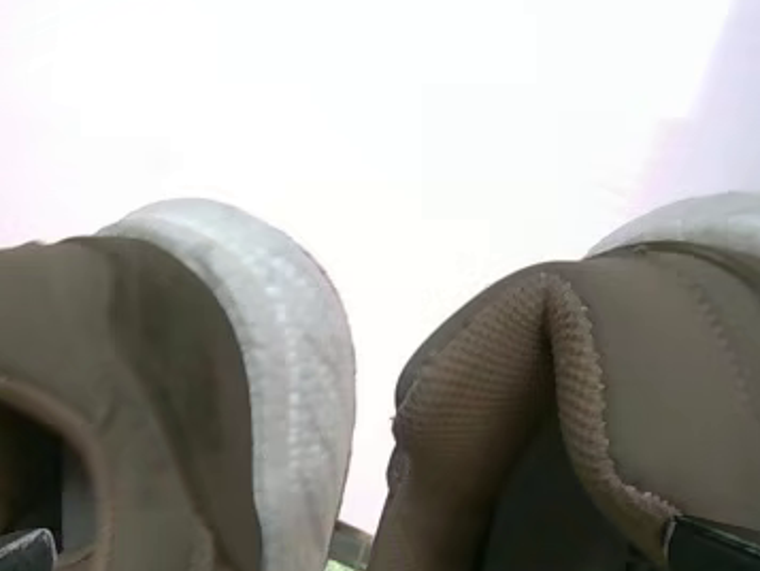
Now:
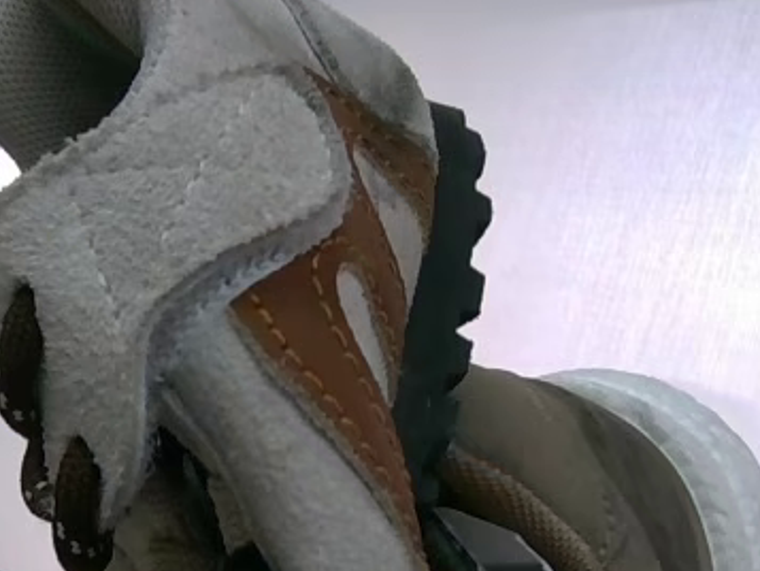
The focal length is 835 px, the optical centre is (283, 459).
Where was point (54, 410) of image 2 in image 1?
on the gripper
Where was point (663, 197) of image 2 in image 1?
out of view
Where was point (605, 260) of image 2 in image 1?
out of view
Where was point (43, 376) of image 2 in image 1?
on the gripper
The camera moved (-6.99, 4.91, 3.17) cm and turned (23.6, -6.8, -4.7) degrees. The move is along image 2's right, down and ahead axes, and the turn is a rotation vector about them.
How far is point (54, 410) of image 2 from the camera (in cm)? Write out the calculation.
Match in image 1: it moves with the camera, so can't triangulate
Estimated depth ~ 7.0 cm
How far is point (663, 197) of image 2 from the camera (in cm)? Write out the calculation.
Match in image 1: out of view, so can't triangulate
Estimated depth ~ 94.0 cm
